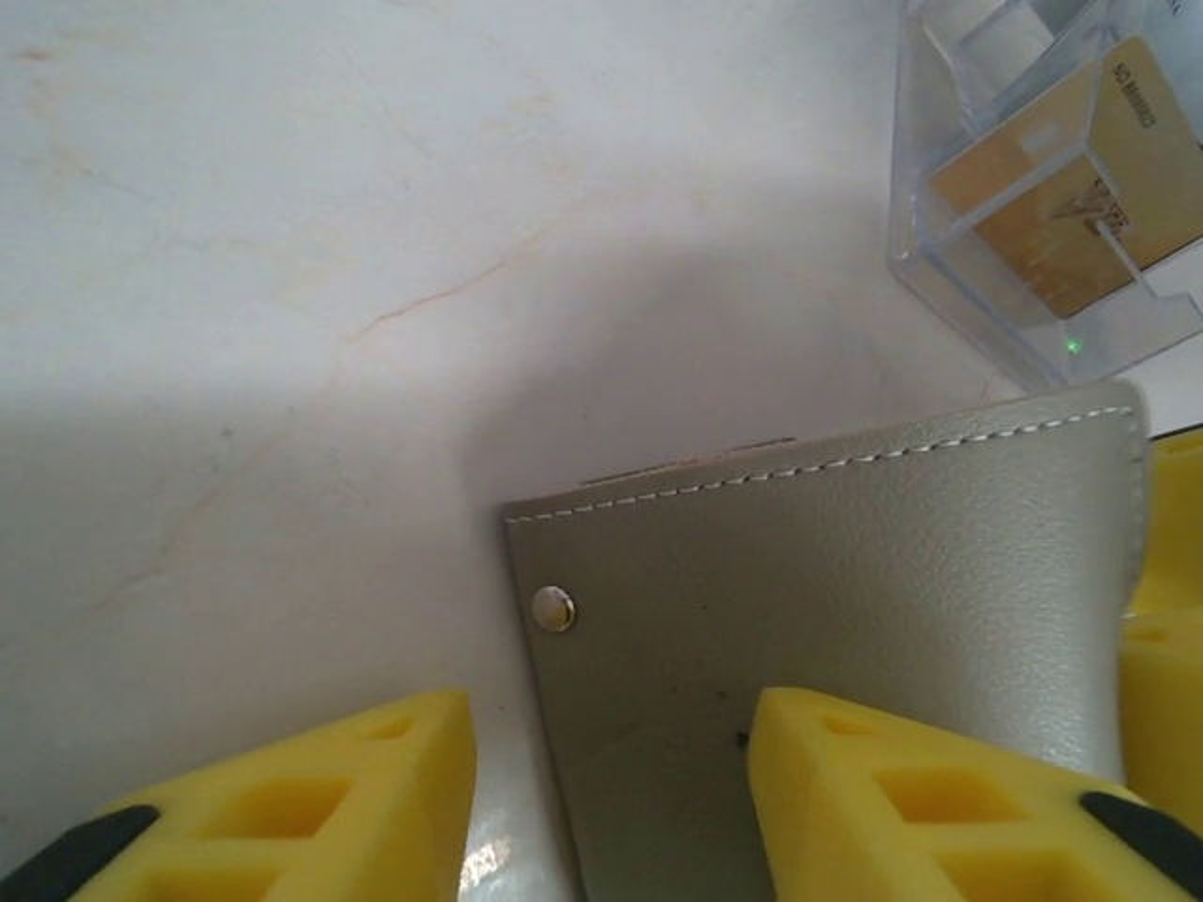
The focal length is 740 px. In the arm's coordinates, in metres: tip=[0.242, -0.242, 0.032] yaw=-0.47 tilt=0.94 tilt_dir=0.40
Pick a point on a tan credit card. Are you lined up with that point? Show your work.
Tan credit card: at (1046, 235)
Spot straight below the gripper: (560, 715)
Error right in the image ≈ 0.162 m
Error up in the image ≈ 0.119 m
Image right, in the arm's axes = (cos(yaw), sin(yaw)) = (cos(-0.47), sin(-0.47)) = (0.892, -0.453)
Image up, in the arm's axes = (-sin(yaw), cos(yaw)) = (0.453, 0.892)
Move = error right · image right + error up · image up = 0.162 · (0.892, -0.453) + 0.119 · (0.453, 0.892) = (0.198, 0.033) m
Target = tip + move = (0.242, -0.242) + (0.198, 0.033) = (0.440, -0.209) m
Length of the move = √(0.198² + 0.033²) = 0.201 m
Lined up (within 0.02 m)? 0.201 ≥ 0.02, so no
